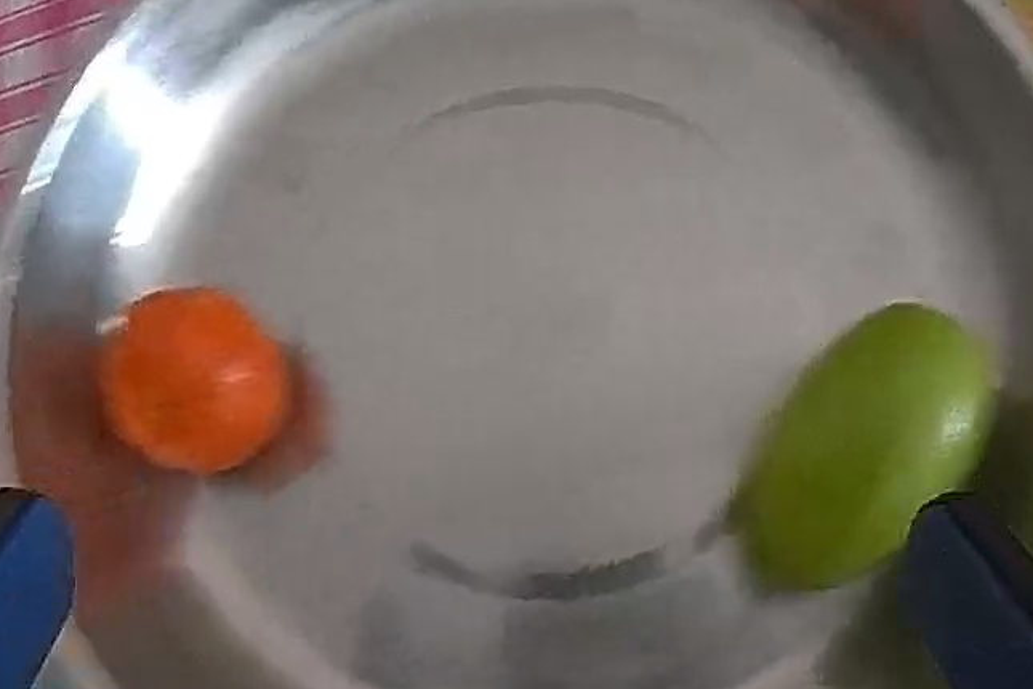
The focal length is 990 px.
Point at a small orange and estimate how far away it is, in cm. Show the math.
Position in the image: (188, 370)
Endpoints: (120, 321), (270, 444)
Apparent size = √((270 − 120)² + (444 − 321)²) = 194 px
Real size ≈ 3.9 cm
Distance from the camera = focal length × real size / apparent size = 990 × 3.9 / 194 = 19.9 cm
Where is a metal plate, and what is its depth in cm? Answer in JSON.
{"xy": [553, 124], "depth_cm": 23.0}
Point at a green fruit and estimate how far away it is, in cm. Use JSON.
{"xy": [883, 420], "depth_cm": 16.2}
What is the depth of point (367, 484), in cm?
20.2
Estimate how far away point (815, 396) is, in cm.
17.2
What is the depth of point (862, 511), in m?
0.158
